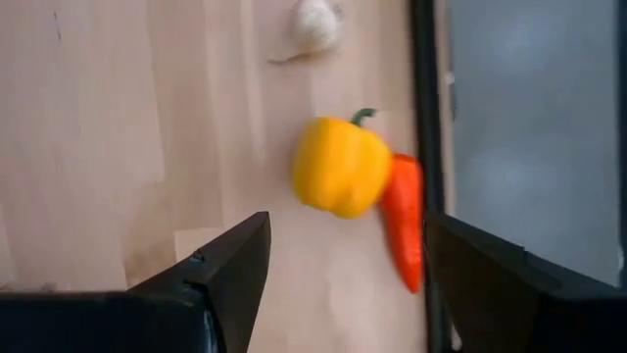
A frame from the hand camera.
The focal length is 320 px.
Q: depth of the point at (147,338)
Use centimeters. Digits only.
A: 4.2
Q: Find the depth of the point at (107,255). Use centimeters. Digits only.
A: 28.8
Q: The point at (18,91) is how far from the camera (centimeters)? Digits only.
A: 27.3
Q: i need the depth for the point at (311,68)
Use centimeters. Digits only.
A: 29.8
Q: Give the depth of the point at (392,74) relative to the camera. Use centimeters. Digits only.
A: 30.7
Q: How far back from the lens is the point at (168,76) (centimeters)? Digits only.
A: 28.5
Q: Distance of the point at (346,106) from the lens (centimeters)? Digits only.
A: 30.4
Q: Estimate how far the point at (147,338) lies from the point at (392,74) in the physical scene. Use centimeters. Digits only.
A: 30.8
